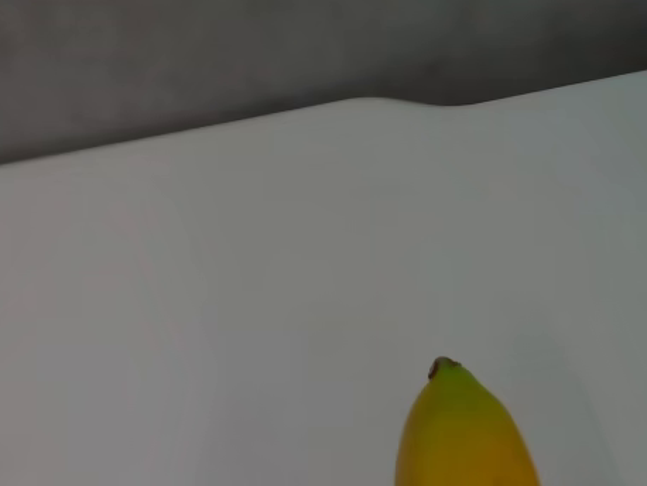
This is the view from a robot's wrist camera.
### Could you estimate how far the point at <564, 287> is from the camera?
38.0 centimeters

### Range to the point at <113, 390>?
37.3 centimeters

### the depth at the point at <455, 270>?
39.4 centimeters

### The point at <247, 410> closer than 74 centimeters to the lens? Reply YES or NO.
YES

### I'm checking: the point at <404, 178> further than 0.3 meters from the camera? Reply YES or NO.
YES

